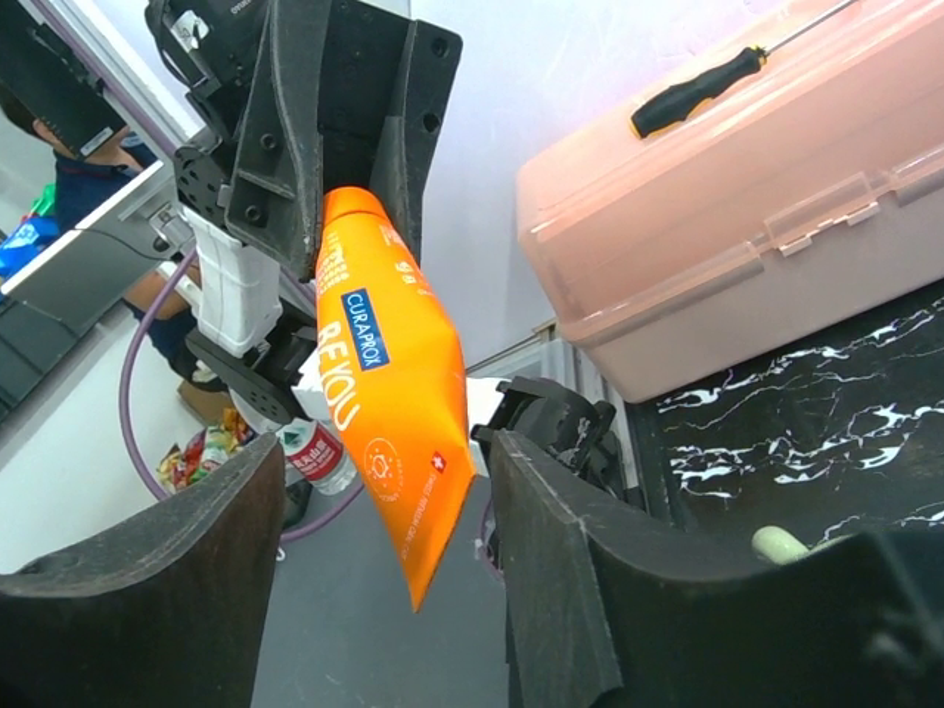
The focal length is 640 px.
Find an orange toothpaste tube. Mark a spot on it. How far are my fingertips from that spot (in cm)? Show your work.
Where the fingertips would meet: pixel (364, 436), depth: about 14.9 cm
Orange toothpaste tube: pixel (390, 347), depth: about 15.6 cm
Forward = object depth - fingertip depth = 15.6 - 14.9 = 0.7 cm
Right of the fingertips: about 0.6 cm
Down from the fingertips: about -2.1 cm
Straight-line distance = sqrt(forward^2 + right^2 + down^2) = sqrt(0.7^2 + 0.6^2 + (-2.1)^2) = 2.3 cm
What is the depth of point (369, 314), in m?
0.169
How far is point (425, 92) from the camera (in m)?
0.257
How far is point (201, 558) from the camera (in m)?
0.081
